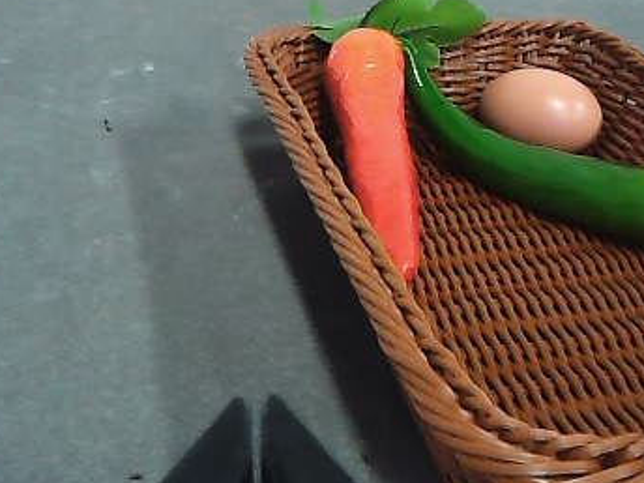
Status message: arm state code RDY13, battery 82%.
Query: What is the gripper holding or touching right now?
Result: Nothing
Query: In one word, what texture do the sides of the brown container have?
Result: Woven
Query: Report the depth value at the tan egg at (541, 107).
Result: about 42.0cm
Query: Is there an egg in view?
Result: Yes, there is
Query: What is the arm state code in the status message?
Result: The arm state code is RDY13.
